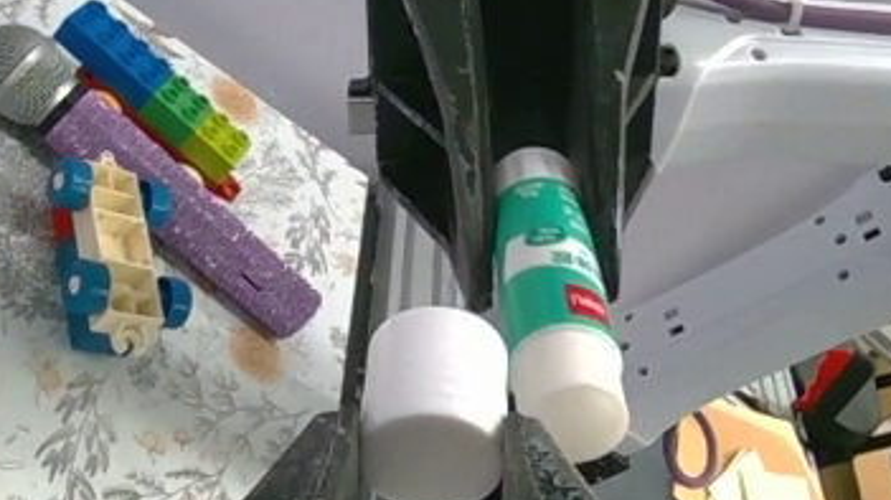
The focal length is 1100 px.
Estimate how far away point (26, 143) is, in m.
0.61
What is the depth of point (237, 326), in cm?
65.9
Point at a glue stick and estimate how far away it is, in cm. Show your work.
Location: (562, 346)
Edges: (502, 311), (606, 299)
Apparent size = sqrt((606 - 502)^2 + (311 - 299)^2) = 105 px
Actual size: about 1.8 cm
Distance from the camera = focal length * actual size / apparent size = 1100 * 1.8 / 105 = 18.9 cm
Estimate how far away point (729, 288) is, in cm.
56.2
